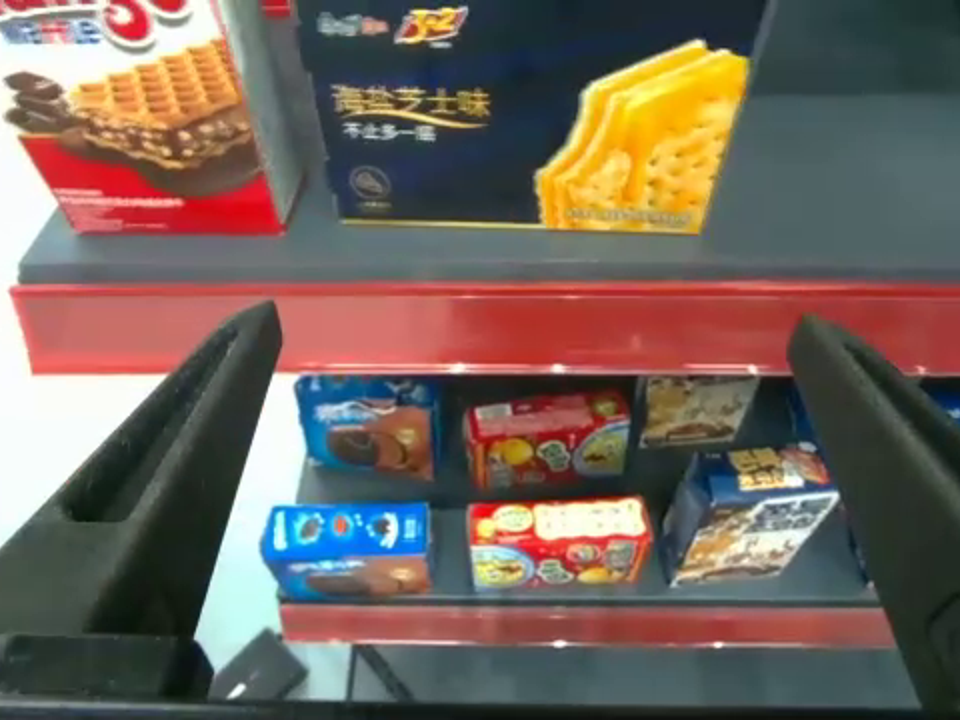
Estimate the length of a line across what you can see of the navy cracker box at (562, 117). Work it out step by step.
Physical size ≈ 15.3 cm
Opposite edges: (321, 117), (735, 117)
Apparent size = 735 - 321 = 414 px
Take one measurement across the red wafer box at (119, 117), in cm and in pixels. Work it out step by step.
Physical size ≈ 10.3 cm
Opposite edges: (5, 117), (285, 117)
Apparent size = 285 - 5 = 280 px
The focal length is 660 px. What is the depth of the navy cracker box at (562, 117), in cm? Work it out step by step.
Depth = focal length * physical size / apparent size = 660 * 15.3 / 414 = 24.4 cm
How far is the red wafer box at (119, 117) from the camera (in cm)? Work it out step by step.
Depth = focal length * physical size / apparent size = 660 * 10.3 / 280 = 24.3 cm
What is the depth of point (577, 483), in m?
0.643
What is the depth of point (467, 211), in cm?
27.8
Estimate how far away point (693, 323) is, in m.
0.275
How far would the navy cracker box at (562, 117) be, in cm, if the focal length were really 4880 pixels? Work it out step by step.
Depth = focal length * physical size / apparent size = 4880 * 15.3 / 414 = 180.3 cm
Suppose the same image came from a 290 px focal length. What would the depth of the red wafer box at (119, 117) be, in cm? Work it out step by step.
Depth = focal length * physical size / apparent size = 290 * 10.3 / 280 = 10.7 cm
